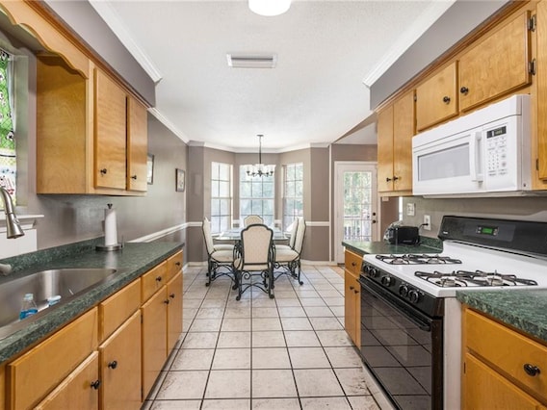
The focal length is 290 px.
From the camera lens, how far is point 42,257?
1.60 metres

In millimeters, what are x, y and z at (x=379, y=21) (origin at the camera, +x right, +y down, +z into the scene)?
(680, -1179, 1908)

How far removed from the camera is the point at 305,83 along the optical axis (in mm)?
2870

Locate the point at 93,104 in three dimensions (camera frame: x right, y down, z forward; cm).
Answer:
(-105, -59, 165)

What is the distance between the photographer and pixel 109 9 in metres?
1.70

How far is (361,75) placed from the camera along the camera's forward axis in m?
2.69

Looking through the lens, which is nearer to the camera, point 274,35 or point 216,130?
point 274,35

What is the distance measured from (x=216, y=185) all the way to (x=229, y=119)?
6.82 feet

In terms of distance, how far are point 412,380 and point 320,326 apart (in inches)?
60.0

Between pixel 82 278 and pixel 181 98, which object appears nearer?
pixel 82 278

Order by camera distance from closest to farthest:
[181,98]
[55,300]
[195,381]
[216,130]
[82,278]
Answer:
[55,300] → [82,278] → [195,381] → [181,98] → [216,130]

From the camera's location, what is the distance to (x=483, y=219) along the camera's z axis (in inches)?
70.5

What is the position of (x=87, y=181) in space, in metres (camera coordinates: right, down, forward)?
(-1.06, -0.13, 1.60)

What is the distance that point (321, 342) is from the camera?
8.56 ft

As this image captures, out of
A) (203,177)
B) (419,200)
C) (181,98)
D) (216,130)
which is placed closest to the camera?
(419,200)

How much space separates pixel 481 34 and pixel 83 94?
2.16m

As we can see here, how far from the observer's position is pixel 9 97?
1.47m

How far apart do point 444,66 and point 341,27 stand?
2.28 feet

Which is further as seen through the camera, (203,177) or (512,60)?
(203,177)

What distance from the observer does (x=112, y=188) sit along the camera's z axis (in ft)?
6.08

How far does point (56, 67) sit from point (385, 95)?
92.7 inches

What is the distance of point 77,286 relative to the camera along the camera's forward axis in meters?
1.50

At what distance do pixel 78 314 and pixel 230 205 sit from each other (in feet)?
17.3
